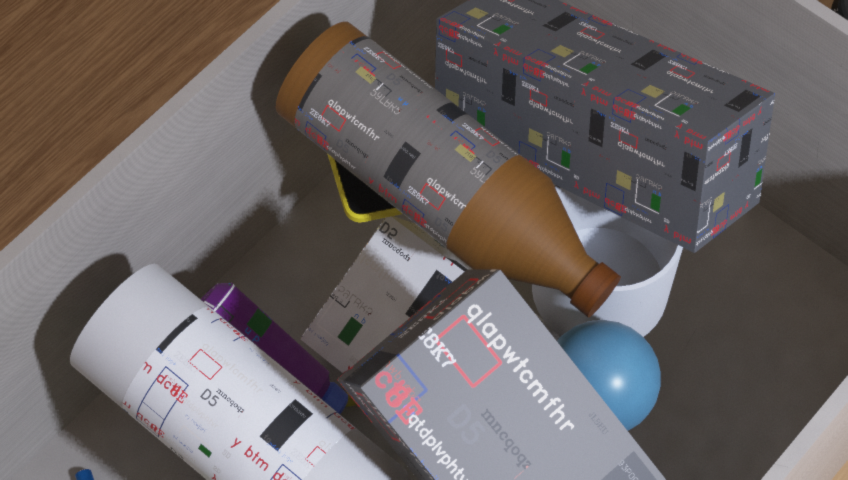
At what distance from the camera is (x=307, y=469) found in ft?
3.476

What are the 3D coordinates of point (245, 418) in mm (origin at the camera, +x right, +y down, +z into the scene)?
(-98, 98, 1067)

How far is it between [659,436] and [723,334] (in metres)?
0.087

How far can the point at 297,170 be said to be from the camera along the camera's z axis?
1290mm

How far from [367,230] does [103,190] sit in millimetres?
268

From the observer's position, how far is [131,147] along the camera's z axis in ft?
3.577

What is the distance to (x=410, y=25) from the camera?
1.295 metres

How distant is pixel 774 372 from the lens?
126.8 cm

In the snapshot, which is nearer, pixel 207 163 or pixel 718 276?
pixel 207 163

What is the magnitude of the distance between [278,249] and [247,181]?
0.084 meters

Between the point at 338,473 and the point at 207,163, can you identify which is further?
the point at 207,163

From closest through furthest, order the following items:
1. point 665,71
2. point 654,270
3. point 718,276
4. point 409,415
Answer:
point 409,415 → point 665,71 → point 654,270 → point 718,276

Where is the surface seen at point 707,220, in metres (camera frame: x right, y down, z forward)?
(0.159, -0.011, 1.091)

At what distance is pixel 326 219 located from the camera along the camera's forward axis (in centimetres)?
132.0

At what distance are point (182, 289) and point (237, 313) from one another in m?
0.068

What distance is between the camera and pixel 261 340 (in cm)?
116.9

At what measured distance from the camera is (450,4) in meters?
1.328

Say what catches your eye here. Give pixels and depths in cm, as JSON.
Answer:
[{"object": "box", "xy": [610, 113], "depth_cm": 109.1}]
